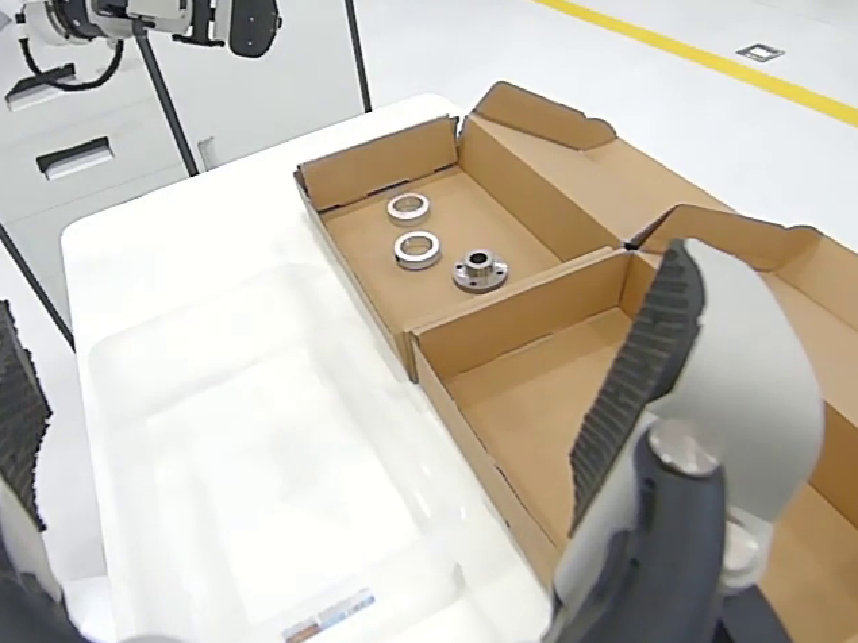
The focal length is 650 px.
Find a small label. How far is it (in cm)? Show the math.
Pixel: (343, 611)
Endpoints: (282, 642), (373, 595)
Apparent span = √((373 − 282)² + (642 − 595)²) = 102 px
True span ≈ 6.8 cm
Distance from the camera = focal length × true span ÷ apparent span = 650 × 6.8 ÷ 102 = 43.3 cm
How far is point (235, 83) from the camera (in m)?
1.153
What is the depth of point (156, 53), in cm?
106.9
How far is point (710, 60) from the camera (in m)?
2.462
